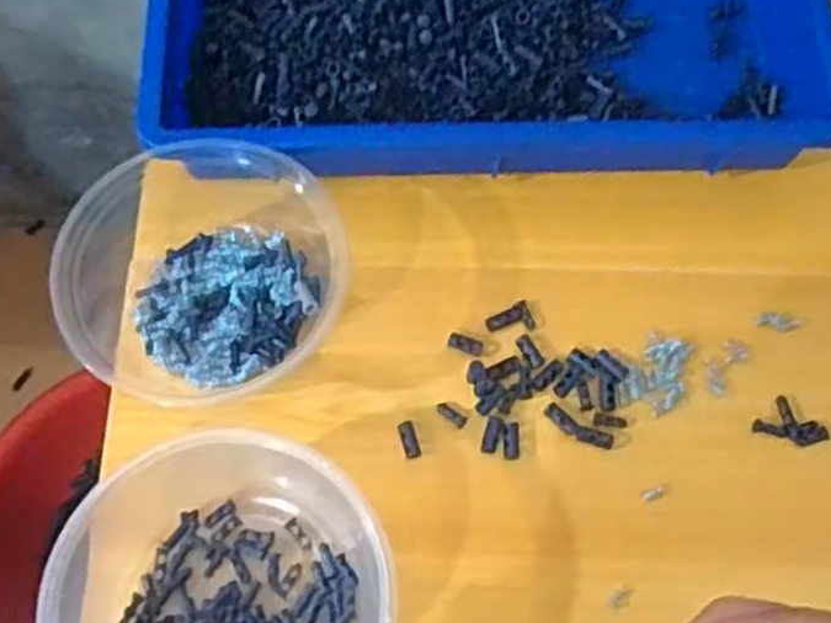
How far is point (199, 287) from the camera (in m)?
0.436
